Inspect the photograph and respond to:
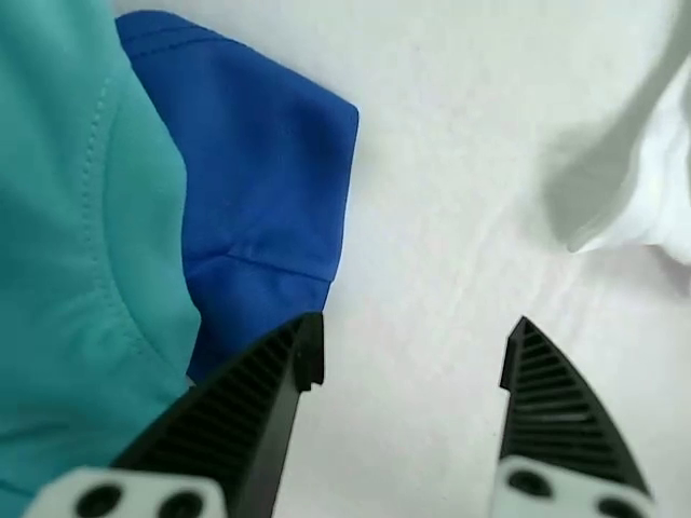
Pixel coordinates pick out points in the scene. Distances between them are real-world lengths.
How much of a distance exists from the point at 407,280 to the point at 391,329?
0.072ft

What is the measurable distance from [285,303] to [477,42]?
0.353 ft

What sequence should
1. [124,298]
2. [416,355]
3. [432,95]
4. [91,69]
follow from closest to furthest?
[91,69] → [124,298] → [432,95] → [416,355]

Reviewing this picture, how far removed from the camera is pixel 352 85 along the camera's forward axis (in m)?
0.162

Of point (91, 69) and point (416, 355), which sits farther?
point (416, 355)

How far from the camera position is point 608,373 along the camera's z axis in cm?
19.1

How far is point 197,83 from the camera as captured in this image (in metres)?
0.147

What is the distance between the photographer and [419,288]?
0.186m

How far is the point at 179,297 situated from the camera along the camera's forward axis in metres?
0.149

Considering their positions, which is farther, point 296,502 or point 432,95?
point 296,502

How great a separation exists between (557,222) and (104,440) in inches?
6.33

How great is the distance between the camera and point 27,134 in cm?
11.4

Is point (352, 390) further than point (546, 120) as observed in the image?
Yes

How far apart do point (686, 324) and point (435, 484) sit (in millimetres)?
119

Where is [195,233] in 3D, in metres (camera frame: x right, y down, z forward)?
(-0.047, -0.008, 0.154)

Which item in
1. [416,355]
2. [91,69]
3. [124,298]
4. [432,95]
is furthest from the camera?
[416,355]

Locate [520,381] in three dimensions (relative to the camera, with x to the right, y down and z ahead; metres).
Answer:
(0.037, 0.025, 0.102)

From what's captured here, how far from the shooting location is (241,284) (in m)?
0.168

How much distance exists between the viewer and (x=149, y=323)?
0.470 feet

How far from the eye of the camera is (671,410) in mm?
195

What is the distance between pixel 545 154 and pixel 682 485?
156mm

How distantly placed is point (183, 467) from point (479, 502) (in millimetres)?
173

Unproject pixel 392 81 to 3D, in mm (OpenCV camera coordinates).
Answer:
(16, -58, 161)
